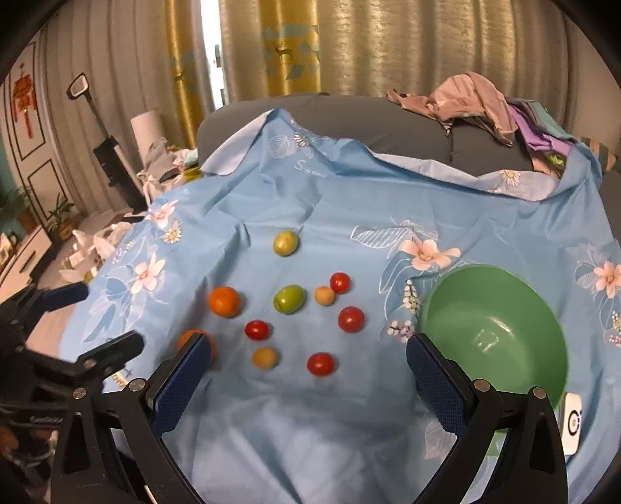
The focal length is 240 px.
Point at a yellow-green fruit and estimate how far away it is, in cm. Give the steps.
Position in the image: (287, 240)
Edge pixels: (275, 237), (296, 249)
Span in the image = sqrt((296 - 275)**2 + (249 - 237)**2) = 24 px
True span ~ 3.7 cm
Distance from the camera = focal length * true span / span in the image = 240 * 3.7 / 24 = 37.0 cm
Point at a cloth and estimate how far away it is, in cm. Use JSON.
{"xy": [283, 434], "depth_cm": 18.9}
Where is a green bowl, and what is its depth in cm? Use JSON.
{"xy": [484, 317], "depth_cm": 25.2}
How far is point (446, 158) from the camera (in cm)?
51.0
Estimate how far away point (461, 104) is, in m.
0.411
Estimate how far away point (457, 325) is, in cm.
25.3
